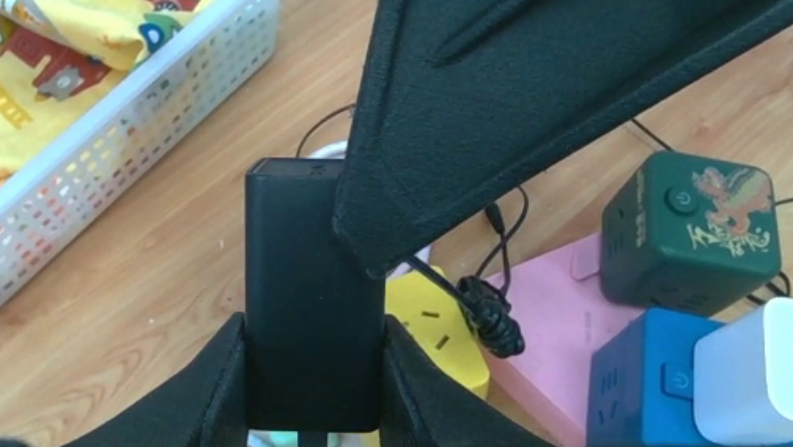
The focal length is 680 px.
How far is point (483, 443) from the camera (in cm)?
7.9
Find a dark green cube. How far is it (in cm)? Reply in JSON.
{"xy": [688, 232], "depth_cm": 28.6}
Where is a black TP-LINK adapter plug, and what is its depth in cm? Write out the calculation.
Location: (310, 288)
Endpoints: (246, 317), (383, 317)
Span in pixels = 383 - 246 = 137 px
Actual span ≈ 2.5 cm
Distance from the camera = focal length × actual span / span in pixels = 680 × 2.5 / 137 = 12.4 cm
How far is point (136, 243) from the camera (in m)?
0.444
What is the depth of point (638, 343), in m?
0.270
